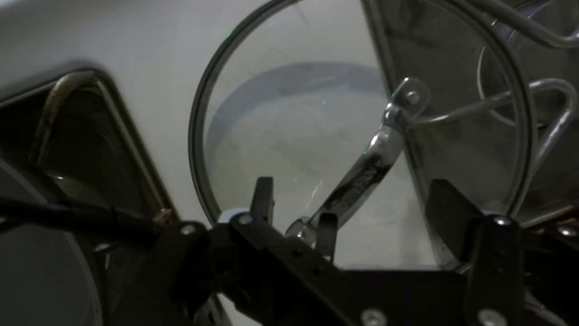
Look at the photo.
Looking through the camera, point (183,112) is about nine inches away.
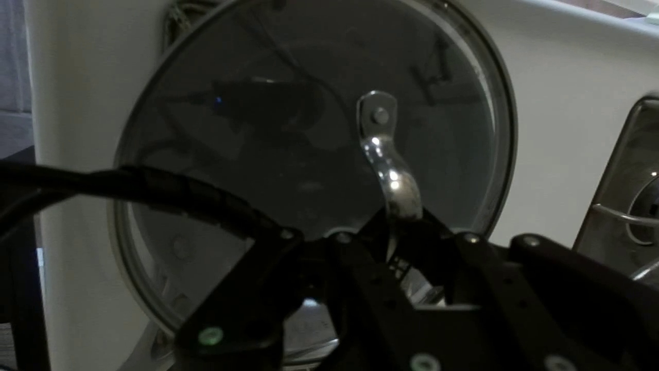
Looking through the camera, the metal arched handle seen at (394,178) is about six inches away.
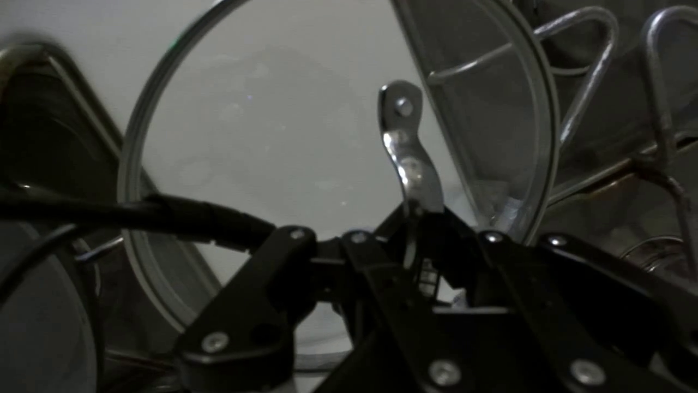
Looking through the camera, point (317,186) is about ten inches away.
